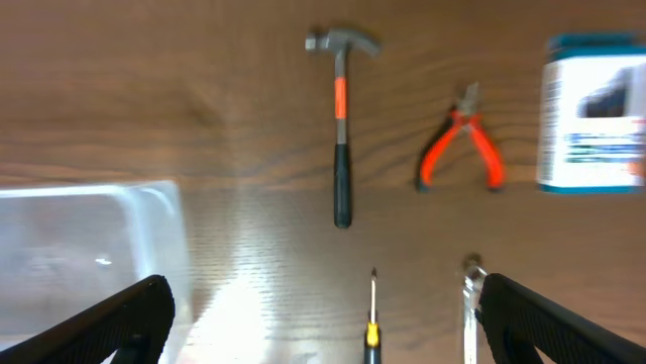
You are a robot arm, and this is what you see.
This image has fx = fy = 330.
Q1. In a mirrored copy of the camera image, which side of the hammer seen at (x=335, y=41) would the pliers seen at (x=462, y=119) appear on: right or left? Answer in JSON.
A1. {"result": "left"}

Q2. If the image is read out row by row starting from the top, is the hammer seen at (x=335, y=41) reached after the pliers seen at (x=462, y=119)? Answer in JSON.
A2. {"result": "no"}

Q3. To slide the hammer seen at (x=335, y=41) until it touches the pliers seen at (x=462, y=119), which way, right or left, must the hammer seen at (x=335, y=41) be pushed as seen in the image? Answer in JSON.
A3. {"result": "right"}

